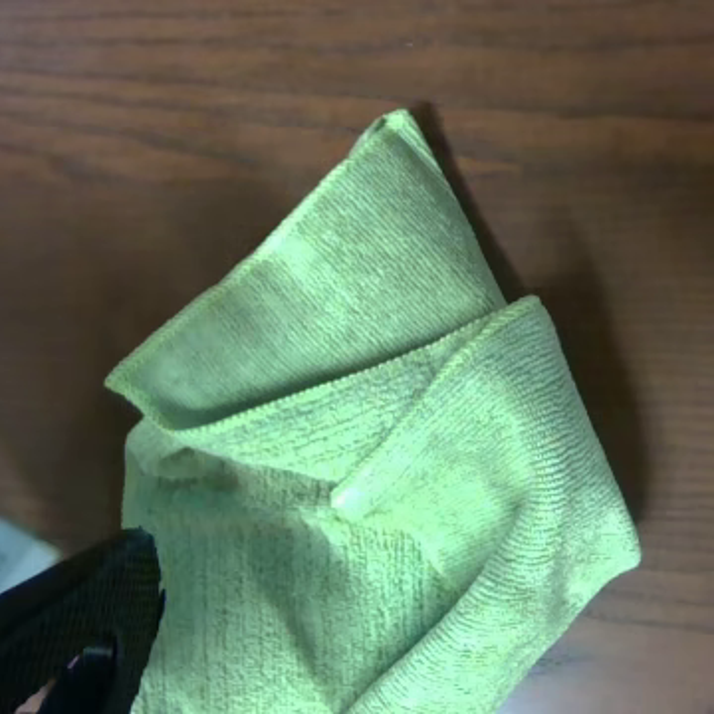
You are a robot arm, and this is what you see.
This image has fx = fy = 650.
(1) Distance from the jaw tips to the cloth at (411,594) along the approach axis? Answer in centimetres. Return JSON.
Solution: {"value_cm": 9.7}
